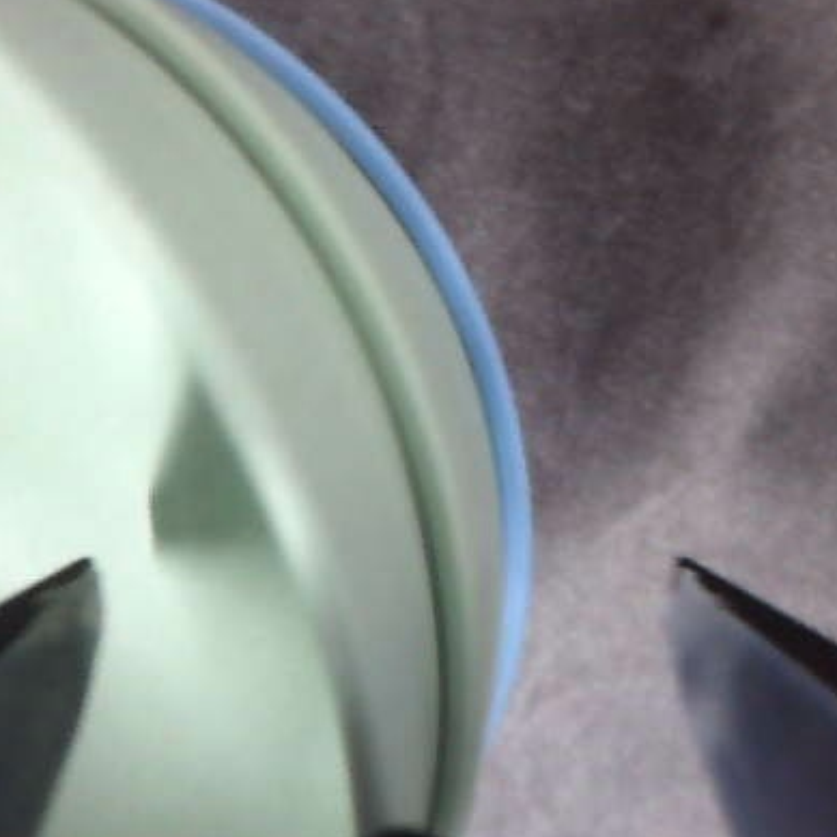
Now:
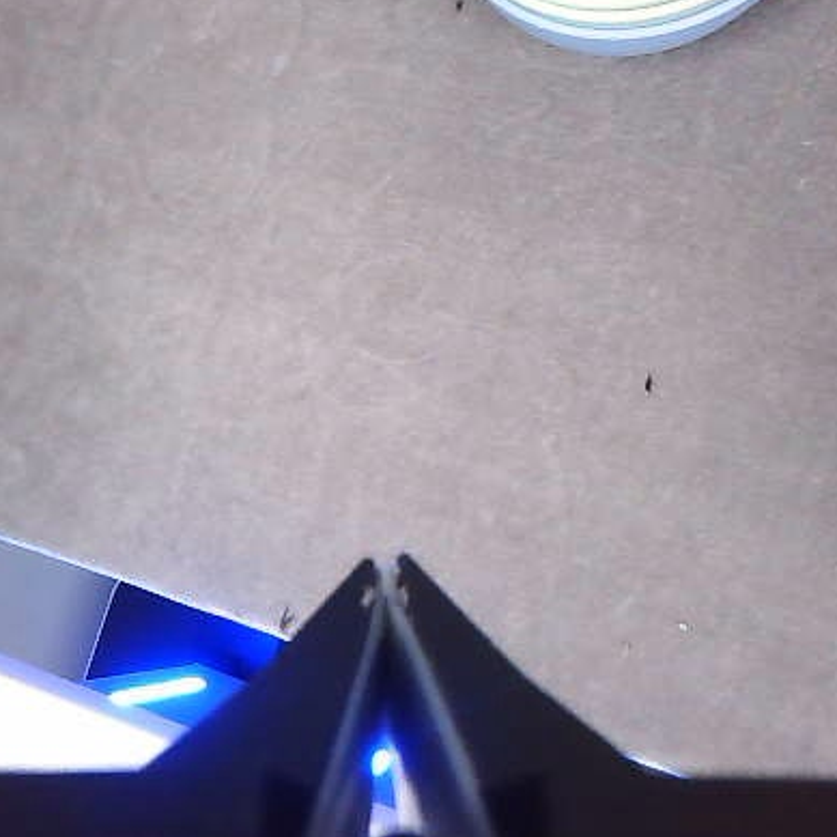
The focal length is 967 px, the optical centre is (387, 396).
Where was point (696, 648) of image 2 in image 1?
out of view
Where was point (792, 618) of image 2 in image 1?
out of view
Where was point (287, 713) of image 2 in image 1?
on the gripper
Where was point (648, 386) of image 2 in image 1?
out of view
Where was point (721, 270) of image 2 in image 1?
out of view
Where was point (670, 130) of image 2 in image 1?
out of view
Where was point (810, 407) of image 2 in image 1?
out of view
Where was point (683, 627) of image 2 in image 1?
out of view
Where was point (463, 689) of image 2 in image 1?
on the gripper
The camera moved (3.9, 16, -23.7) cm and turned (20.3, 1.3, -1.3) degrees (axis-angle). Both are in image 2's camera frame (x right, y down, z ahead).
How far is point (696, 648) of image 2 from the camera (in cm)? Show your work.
In image 1: out of view, so can't triangulate
Depth: about 34.1 cm
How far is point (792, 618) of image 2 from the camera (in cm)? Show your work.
In image 1: out of view, so can't triangulate
Depth: about 33.5 cm
